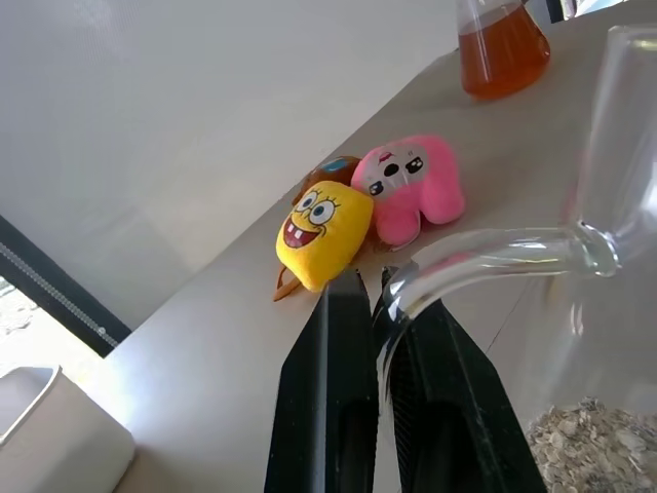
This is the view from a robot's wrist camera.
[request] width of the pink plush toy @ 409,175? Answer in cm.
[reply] I'd estimate 7.1cm.
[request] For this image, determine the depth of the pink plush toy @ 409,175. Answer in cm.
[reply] About 31.9cm.
